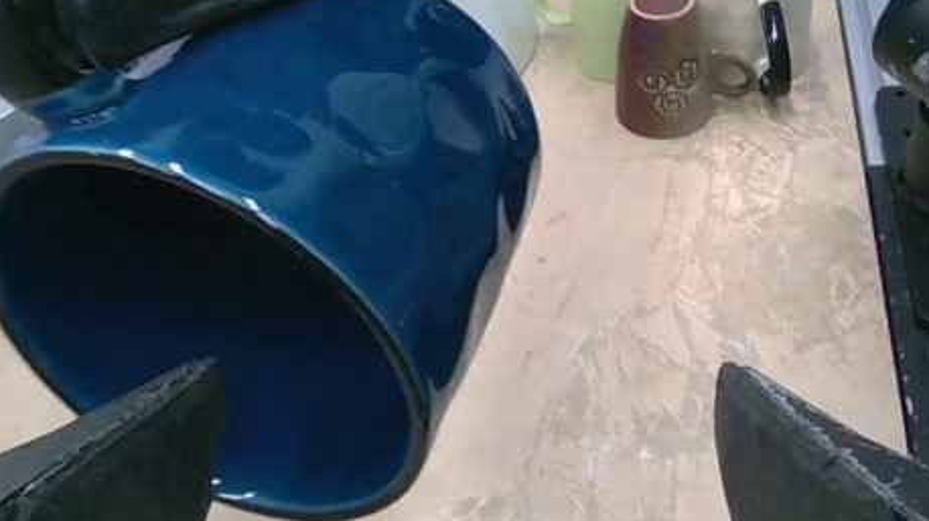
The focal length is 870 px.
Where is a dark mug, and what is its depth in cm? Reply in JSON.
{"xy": [258, 207], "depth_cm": 12.5}
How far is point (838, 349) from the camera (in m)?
0.455
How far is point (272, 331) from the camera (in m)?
0.186
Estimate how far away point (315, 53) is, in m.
0.154
